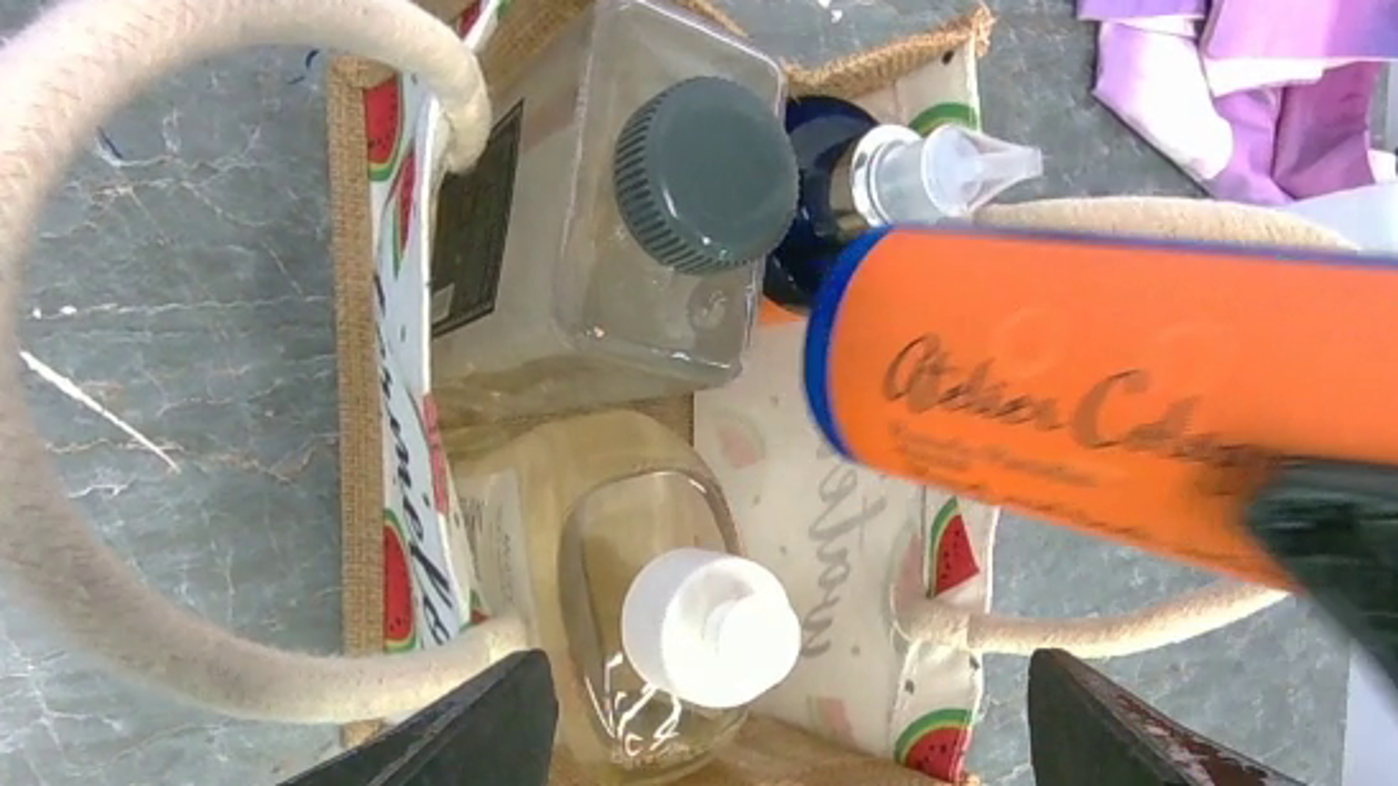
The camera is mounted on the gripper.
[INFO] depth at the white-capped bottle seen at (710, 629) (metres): 0.190
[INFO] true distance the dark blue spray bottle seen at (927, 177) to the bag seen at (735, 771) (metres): 0.148
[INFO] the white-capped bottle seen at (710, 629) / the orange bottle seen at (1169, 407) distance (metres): 0.091
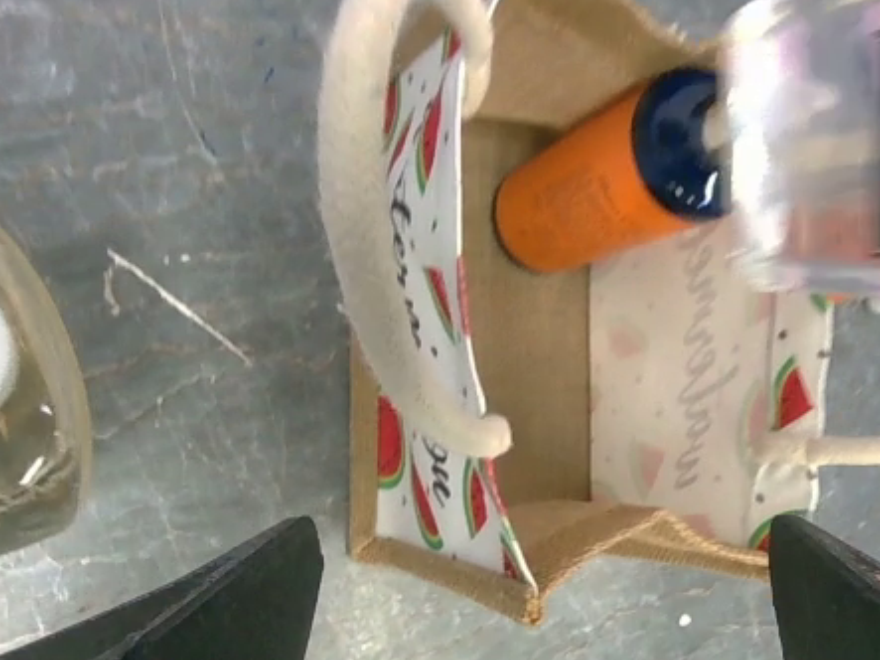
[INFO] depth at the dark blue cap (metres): 0.271
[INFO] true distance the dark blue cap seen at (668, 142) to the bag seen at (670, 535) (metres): 0.137
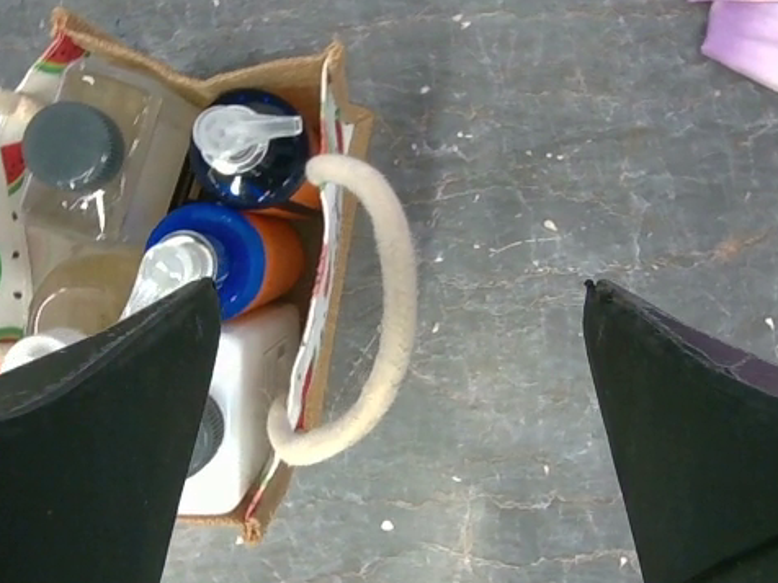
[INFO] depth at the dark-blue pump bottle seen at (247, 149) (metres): 0.260
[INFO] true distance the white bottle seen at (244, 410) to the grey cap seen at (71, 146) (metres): 0.125
